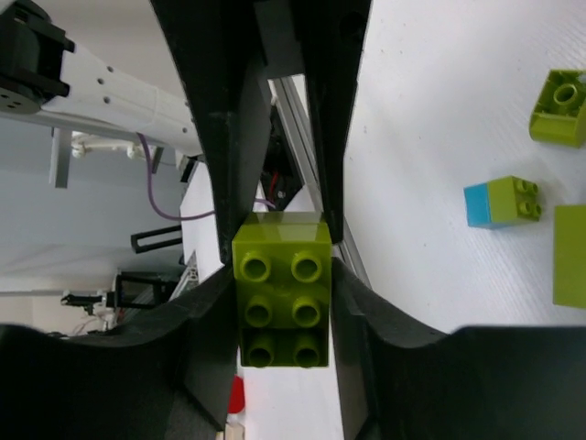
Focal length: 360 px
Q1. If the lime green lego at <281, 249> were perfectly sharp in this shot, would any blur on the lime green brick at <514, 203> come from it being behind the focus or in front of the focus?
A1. Behind the focus.

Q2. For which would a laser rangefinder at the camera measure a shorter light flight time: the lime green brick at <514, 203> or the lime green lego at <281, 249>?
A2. The lime green lego.

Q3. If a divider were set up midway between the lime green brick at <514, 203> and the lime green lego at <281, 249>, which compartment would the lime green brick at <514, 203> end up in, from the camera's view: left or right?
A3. Right.

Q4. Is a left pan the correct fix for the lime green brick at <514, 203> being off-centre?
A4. No.

